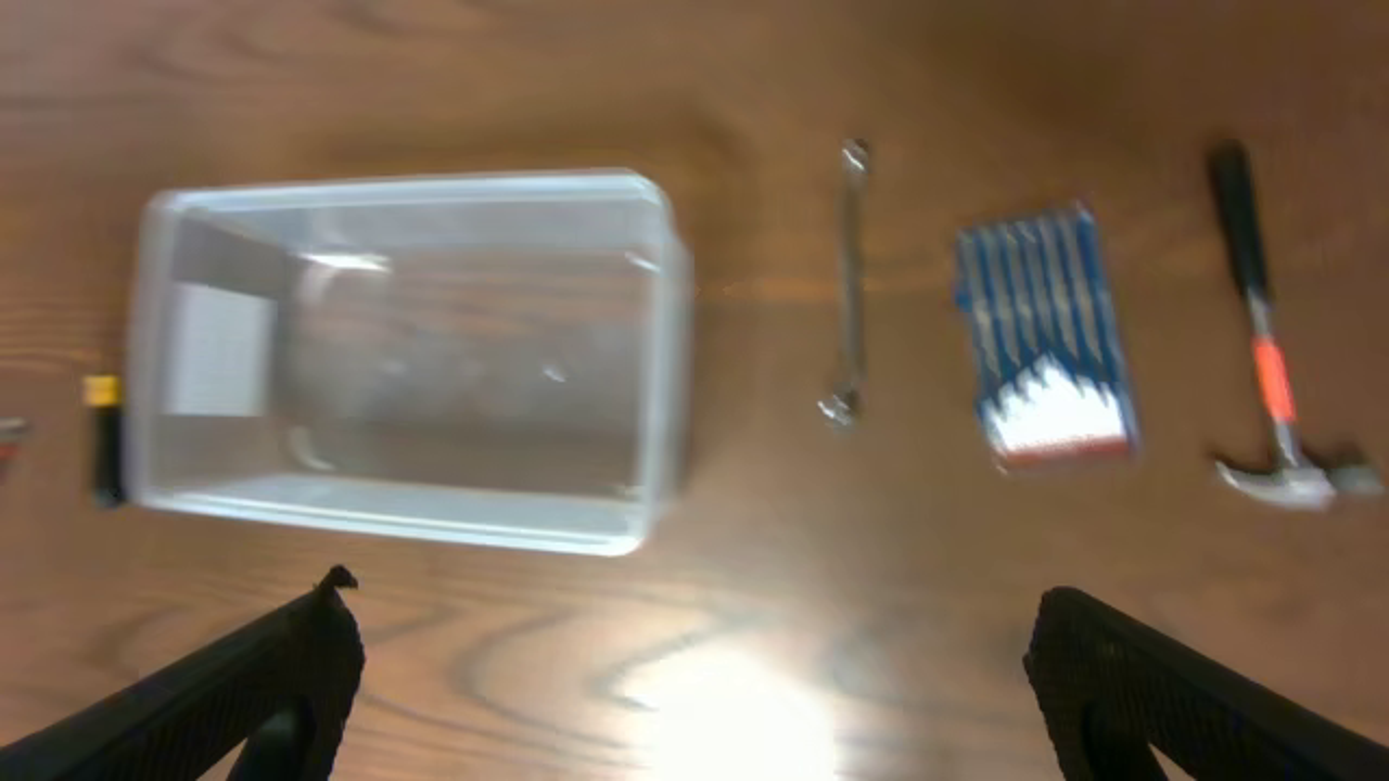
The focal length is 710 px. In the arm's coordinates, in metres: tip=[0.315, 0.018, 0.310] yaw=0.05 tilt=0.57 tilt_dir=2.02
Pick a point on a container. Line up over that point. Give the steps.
Container: pixel (406, 367)
Spot straight below the gripper: (825, 500)
Gap right in the picture ≈ -0.279 m
Gap up in the picture ≈ 0.082 m
Picture right, in the arm's axes = (cos(yaw), sin(yaw)) = (cos(0.05), sin(0.05)) = (0.999, 0.050)
Picture up, in the arm's axes = (-sin(yaw), cos(yaw)) = (-0.050, 0.999)
Move = gap right × picture right + gap up × picture up = -0.279 × (0.999, 0.050) + 0.082 × (-0.050, 0.999) = (-0.283, 0.068) m
New position = tip + move = (0.315, 0.018) + (-0.283, 0.068) = (0.032, 0.086) m
Length of the move = √((-0.283)² + 0.068²) = 0.291 m
Lined up to begin with (within 0.02 m)? 0.291 ≥ 0.02, so no
